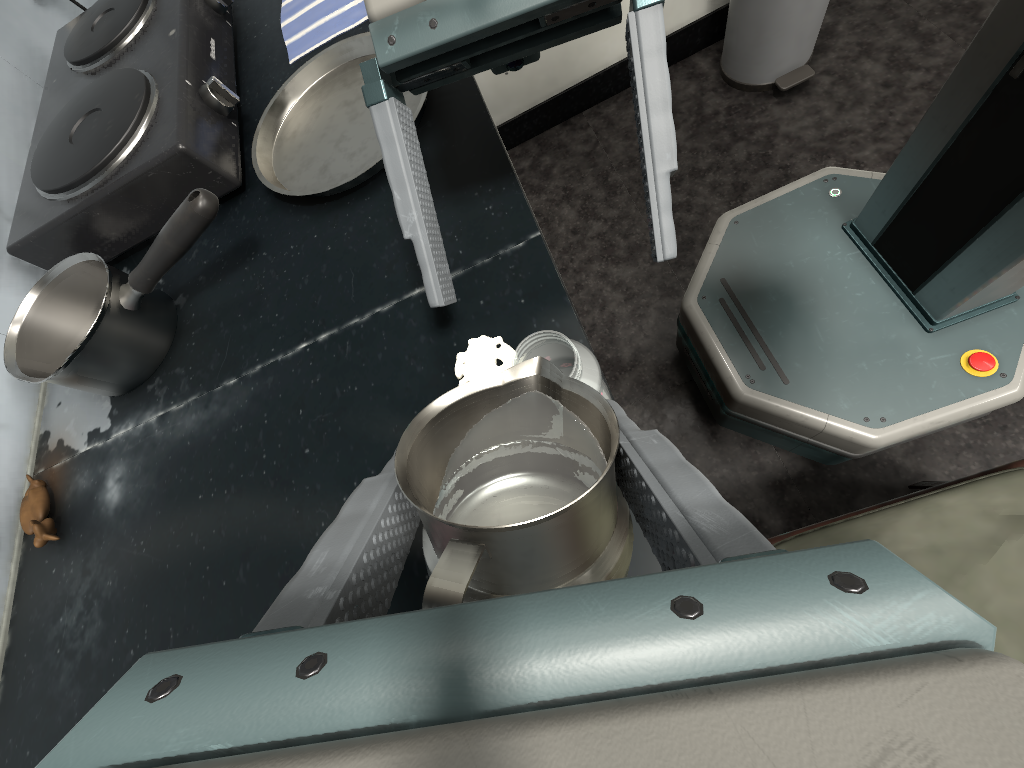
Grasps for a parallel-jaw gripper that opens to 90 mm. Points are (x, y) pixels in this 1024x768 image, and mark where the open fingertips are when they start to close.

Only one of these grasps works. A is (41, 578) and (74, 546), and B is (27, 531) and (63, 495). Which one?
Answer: B

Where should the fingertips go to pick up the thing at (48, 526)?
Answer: [[25, 549], [67, 481]]

